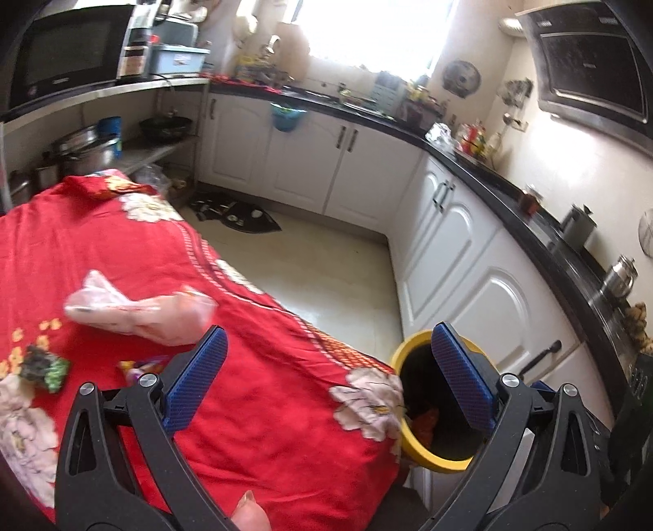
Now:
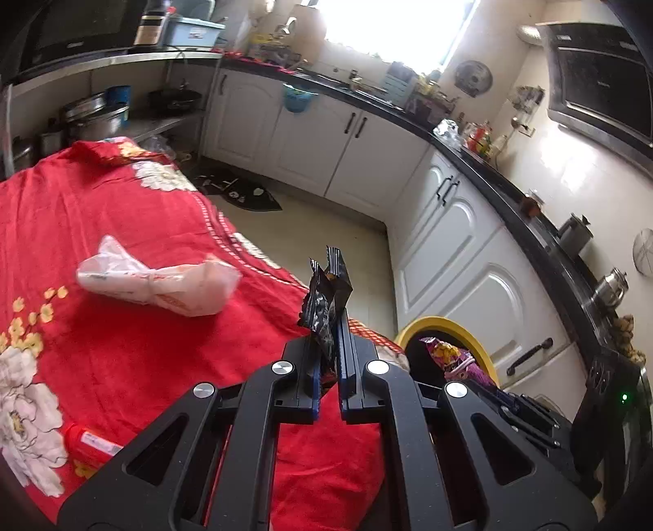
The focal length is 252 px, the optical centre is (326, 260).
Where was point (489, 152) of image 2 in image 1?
[484, 152]
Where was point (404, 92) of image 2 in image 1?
[393, 100]
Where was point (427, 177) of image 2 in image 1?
[424, 184]
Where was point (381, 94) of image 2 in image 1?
[371, 105]
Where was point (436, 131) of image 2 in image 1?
[428, 136]
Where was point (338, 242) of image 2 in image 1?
[339, 258]
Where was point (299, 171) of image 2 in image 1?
[295, 190]
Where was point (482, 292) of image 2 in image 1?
[485, 297]
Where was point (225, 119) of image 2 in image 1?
[217, 143]
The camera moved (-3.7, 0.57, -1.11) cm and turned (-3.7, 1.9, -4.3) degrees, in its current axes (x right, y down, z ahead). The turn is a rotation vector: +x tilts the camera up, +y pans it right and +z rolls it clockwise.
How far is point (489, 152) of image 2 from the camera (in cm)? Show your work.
In image 1: (484, 152)
Lens distortion: too large to triangulate
Depth by eye ≈ 128.0 cm
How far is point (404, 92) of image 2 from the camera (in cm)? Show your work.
In image 1: (393, 100)
Lens distortion: too large to triangulate
Depth by eye ≈ 144.6 cm
